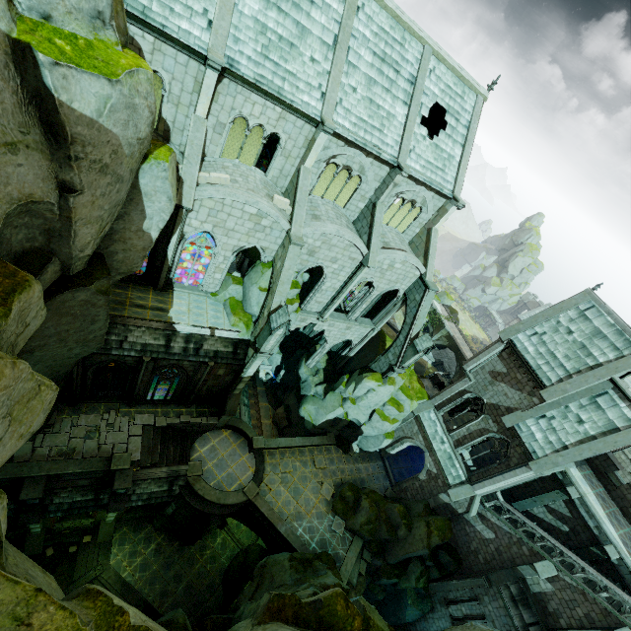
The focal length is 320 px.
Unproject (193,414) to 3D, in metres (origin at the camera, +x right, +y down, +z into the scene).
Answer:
(-8.80, 7.16, 22.81)

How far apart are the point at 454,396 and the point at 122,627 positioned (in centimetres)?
2572

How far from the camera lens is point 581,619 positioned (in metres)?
18.3

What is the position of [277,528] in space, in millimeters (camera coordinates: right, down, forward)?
(-2604, 14641, 21641)

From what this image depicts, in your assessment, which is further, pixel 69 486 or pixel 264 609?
pixel 69 486

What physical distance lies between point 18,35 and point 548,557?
3196cm

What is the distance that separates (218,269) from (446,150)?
17.8 metres

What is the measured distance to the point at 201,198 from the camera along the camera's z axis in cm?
1557

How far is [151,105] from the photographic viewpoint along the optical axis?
27.2 feet

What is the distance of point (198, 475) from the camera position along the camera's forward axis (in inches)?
826

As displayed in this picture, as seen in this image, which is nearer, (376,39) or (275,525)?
(376,39)

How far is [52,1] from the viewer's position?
6.18m

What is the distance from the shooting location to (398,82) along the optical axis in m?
19.2

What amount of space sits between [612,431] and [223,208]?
85.9 feet

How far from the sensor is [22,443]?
727 centimetres

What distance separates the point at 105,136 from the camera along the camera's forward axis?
7773 millimetres

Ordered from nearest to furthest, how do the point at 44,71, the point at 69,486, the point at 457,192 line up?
the point at 44,71 < the point at 69,486 < the point at 457,192

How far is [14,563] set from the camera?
640 cm

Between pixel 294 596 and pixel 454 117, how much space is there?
91.8 ft

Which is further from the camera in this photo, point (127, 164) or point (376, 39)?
point (376, 39)

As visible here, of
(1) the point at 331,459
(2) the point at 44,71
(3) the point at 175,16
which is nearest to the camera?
(2) the point at 44,71

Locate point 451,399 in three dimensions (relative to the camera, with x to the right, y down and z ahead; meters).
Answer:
(11.43, 7.11, 26.61)

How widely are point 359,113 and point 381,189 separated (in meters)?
4.68
